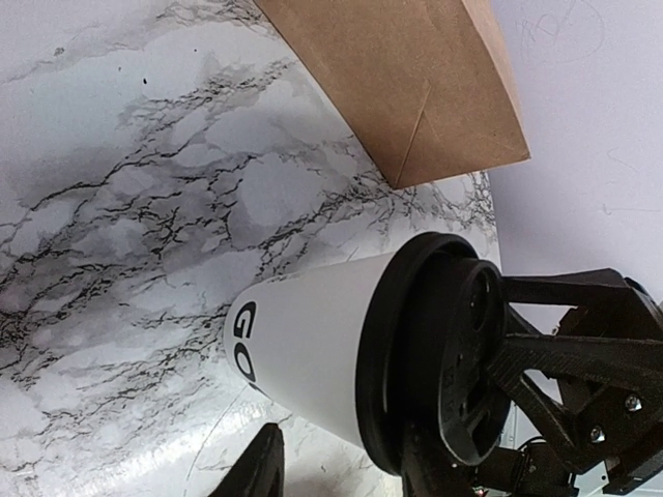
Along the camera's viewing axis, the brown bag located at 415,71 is 20.1cm out.
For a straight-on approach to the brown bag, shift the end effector 4.9cm right and 11.1cm up.
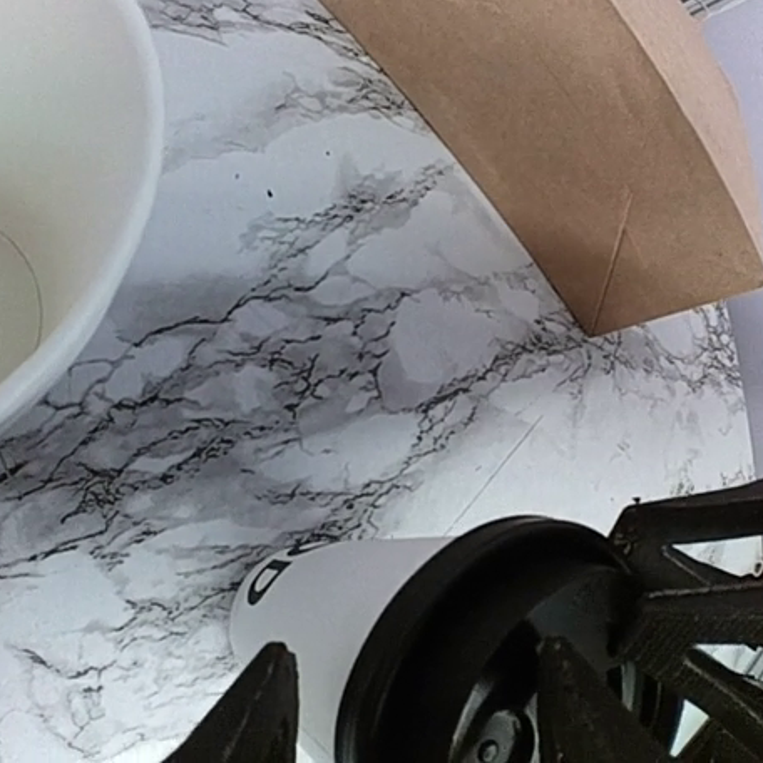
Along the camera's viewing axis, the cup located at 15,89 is 8.2cm out.
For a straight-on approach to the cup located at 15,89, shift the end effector 7.8cm left and 10.3cm up.
